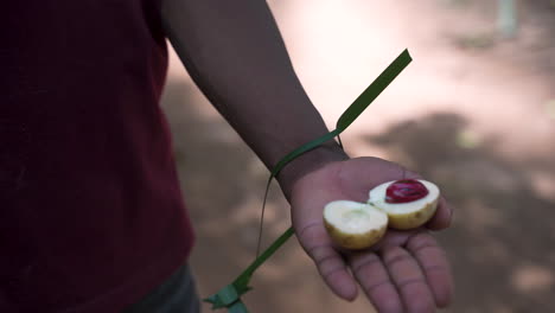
Grasp planning: width of the green leaf strip located at (374, 90) (centimetres)? 1.1 cm
Estimate how far from the lens the green leaf strip located at (374, 90) is. Report lengths in centimetres. 79.5 cm
